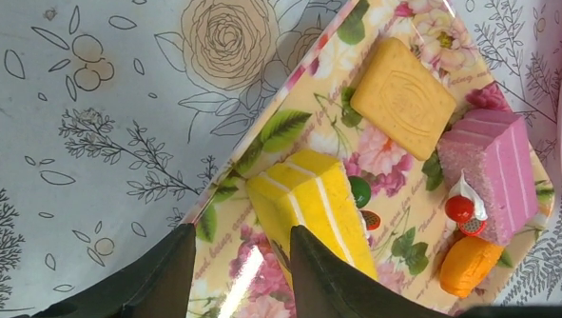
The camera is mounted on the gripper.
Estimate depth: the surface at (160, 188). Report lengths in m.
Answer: 0.155 m
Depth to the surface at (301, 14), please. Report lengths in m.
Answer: 0.168 m
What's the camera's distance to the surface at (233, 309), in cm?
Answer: 18.0 cm
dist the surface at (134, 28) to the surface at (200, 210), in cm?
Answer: 6.7 cm
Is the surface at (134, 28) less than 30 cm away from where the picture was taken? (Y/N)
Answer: Y
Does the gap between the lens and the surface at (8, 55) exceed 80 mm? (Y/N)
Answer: Y
